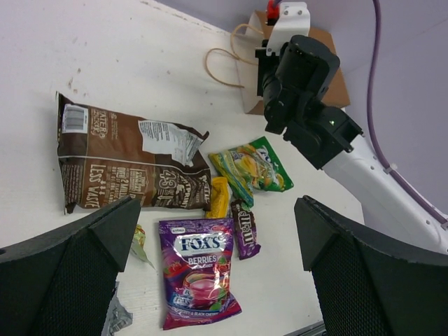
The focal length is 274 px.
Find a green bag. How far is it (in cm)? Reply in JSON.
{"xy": [255, 169], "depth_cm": 54.9}
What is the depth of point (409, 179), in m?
0.786
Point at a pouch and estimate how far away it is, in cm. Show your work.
Location: (200, 268)
Edges: (162, 275), (229, 272)
Apparent size = √((229 − 162)² + (275 − 272)²) = 67 px
Real size ≈ 11.4 cm
Distance = focal length × real size ÷ apparent size = 274 × 11.4 ÷ 67 = 46.6 cm
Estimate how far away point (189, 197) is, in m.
0.462
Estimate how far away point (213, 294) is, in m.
0.451
